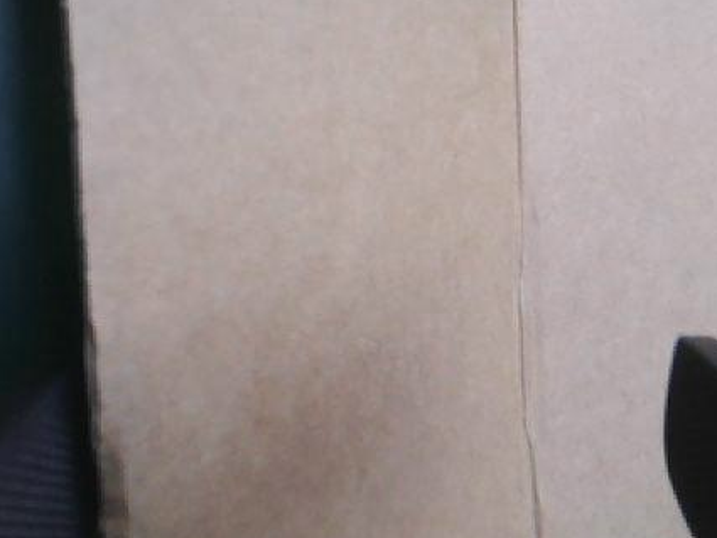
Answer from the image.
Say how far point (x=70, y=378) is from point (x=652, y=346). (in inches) 5.5 inches
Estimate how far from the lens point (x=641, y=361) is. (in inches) 7.9 inches
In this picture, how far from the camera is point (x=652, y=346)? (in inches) 7.9 inches
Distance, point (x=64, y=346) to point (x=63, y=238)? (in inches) 0.6 inches
